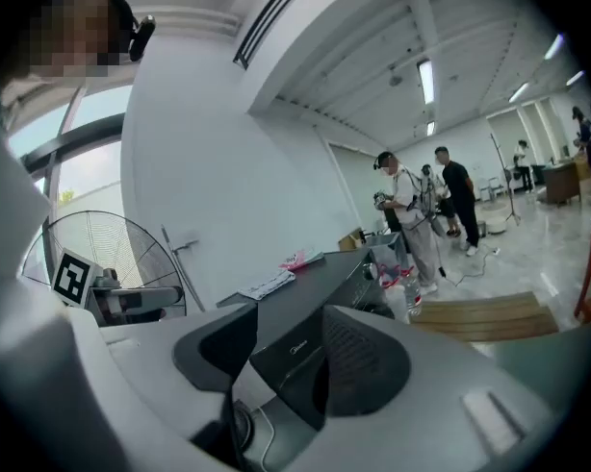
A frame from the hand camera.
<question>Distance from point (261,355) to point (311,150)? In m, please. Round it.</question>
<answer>1.99 meters</answer>
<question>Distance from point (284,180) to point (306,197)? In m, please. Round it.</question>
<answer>0.29 meters</answer>
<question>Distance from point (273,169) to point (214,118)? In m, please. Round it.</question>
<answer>0.75 meters</answer>
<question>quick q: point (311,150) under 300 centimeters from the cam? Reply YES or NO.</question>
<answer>YES</answer>
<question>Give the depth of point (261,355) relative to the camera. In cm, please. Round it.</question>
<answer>24 centimeters</answer>
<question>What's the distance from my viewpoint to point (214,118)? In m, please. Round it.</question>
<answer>0.99 meters</answer>
